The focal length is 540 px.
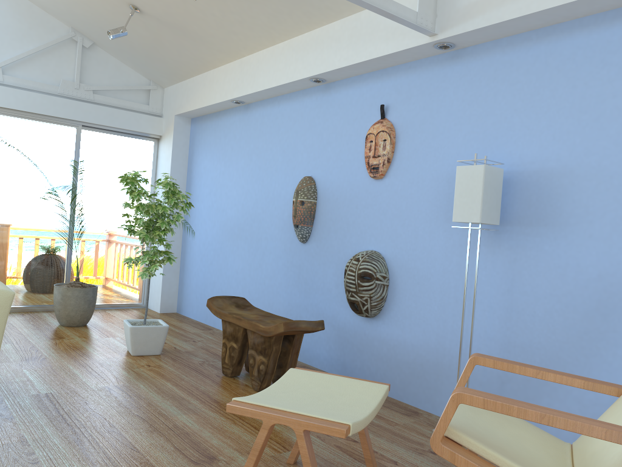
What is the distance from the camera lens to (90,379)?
134 inches

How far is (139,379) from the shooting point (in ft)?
11.4

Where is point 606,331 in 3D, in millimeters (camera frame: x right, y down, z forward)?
(1371, 452, 2500)

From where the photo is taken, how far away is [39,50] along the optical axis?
5.43m

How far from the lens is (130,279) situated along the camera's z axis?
20.3 ft

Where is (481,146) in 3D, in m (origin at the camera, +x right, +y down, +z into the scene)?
(0.98, -0.50, 3.08)

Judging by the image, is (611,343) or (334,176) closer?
(611,343)

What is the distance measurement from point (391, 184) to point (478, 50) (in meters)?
0.98

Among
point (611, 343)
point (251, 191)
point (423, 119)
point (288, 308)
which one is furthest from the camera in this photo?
point (251, 191)

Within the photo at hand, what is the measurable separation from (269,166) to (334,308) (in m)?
1.50

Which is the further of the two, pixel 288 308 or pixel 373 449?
pixel 288 308

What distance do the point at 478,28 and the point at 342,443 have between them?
2.29 m

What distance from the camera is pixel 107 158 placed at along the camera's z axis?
19.5ft

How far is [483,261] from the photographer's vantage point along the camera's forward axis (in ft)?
9.95

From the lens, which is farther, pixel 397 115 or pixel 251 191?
pixel 251 191

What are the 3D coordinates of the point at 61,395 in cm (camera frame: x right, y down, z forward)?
(-142, 92, 306)

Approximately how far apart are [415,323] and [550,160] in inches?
49.9

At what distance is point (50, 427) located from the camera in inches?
103

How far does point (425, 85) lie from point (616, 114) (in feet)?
3.99

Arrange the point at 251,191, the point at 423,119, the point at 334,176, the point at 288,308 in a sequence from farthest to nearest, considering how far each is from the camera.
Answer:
the point at 251,191 > the point at 288,308 > the point at 334,176 > the point at 423,119

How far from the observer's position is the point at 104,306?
5995 millimetres

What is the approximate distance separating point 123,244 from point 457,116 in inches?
167

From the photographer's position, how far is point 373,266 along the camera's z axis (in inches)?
140
